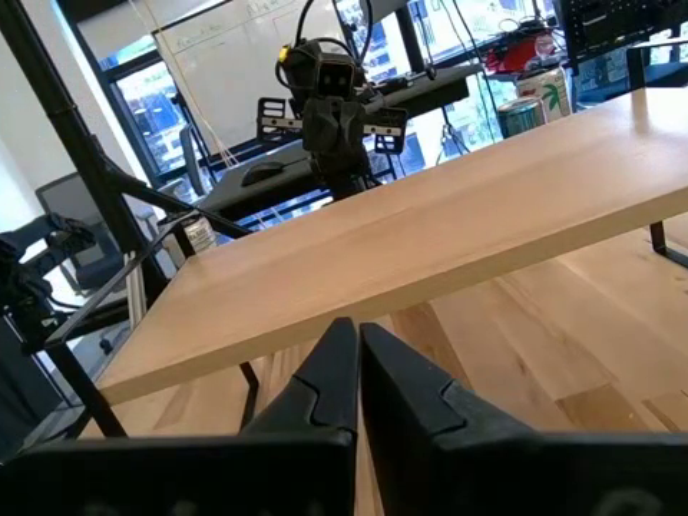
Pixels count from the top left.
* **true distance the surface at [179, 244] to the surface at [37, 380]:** 266.1 cm
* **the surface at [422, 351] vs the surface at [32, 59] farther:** the surface at [32, 59]
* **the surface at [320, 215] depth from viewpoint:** 37.1 cm
